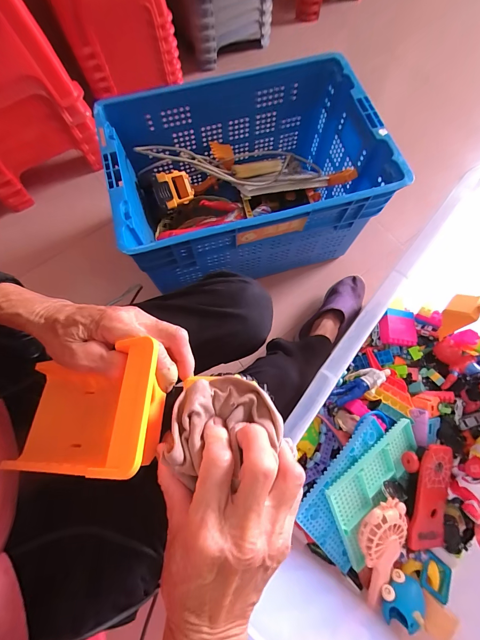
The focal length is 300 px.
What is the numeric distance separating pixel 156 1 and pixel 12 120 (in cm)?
44.6

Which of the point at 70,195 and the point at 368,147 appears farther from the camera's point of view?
the point at 70,195

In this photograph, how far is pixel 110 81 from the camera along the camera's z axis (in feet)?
2.80

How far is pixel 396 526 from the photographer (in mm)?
548

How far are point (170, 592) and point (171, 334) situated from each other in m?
0.18

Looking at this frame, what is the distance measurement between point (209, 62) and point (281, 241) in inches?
32.80

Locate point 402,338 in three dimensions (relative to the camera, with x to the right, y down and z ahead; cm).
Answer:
(39.9, 4.4, 73.0)

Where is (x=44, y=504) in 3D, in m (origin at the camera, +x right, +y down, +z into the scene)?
(-0.191, 0.181, 0.294)

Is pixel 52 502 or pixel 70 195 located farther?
pixel 70 195

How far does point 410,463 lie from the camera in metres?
0.59

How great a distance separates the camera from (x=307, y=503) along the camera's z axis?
0.54 meters

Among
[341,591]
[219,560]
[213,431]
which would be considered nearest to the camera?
[219,560]

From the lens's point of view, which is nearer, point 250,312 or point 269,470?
point 269,470

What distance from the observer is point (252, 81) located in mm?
662

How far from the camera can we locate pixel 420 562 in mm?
578

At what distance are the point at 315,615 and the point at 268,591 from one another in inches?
3.45

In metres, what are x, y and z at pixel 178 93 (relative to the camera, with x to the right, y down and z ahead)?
(-0.136, -0.499, 0.648)

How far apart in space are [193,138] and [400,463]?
35.22 inches

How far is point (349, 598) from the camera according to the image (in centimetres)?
54.9

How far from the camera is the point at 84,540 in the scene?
279mm

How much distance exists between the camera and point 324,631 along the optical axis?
51.5cm

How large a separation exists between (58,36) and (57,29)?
0.54 inches

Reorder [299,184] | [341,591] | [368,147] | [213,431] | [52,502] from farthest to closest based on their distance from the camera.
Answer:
[299,184] > [368,147] > [341,591] > [52,502] > [213,431]
